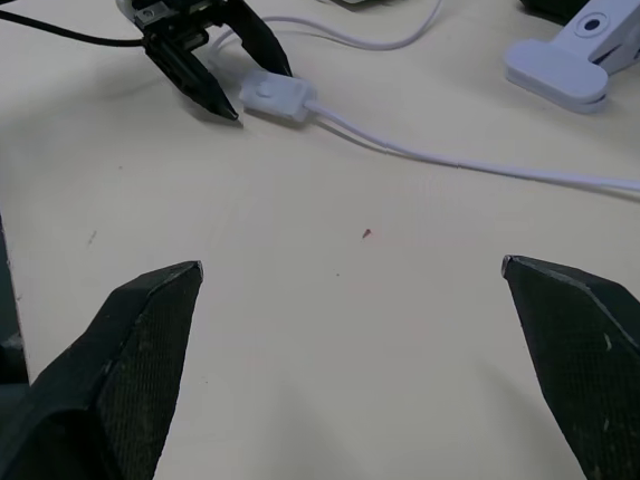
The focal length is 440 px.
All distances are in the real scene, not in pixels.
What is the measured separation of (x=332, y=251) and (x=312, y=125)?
0.112 m

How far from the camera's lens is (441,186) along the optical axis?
0.792 feet

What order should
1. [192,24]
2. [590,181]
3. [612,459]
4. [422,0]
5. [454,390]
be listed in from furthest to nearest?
[422,0] > [192,24] > [590,181] > [454,390] > [612,459]

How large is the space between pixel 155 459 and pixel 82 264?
19.0 centimetres

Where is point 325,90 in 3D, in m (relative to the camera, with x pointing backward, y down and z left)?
(-0.324, -0.111, -0.004)

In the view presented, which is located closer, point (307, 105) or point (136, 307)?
point (136, 307)

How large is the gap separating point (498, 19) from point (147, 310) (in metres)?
0.407

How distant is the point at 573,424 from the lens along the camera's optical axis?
0.075 metres

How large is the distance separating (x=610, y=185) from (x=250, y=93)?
225mm

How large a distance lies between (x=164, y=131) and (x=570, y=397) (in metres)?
0.295

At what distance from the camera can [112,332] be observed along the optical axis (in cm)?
6.5

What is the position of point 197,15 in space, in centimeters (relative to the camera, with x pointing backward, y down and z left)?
(-30.4, -16.0, 8.7)

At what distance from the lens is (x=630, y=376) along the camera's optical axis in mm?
64

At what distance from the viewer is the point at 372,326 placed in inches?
7.42

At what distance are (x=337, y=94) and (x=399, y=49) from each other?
0.082m

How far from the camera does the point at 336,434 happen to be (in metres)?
0.158

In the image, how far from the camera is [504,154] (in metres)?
0.255

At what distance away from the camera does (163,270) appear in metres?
0.092

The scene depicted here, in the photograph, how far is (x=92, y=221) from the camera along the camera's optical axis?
25.3 cm

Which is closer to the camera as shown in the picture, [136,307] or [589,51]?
[136,307]

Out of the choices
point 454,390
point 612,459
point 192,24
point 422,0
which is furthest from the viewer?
point 422,0

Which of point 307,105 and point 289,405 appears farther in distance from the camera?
point 307,105

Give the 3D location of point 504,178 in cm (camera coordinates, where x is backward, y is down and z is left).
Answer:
(-24.1, -3.4, -10.1)
